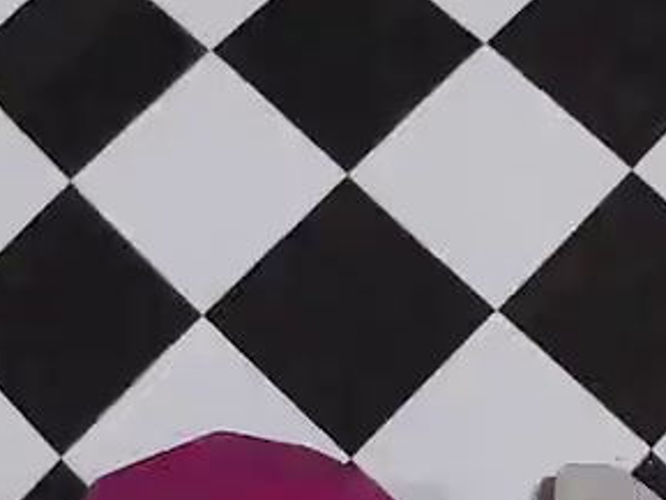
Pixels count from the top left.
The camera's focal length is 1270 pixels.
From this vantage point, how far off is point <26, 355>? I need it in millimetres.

123

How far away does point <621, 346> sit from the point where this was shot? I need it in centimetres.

11.9

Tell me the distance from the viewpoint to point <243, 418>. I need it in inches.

4.7

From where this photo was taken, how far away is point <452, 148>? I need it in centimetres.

12.6

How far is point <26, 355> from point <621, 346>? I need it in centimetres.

5.8

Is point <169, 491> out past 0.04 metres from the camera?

Yes.

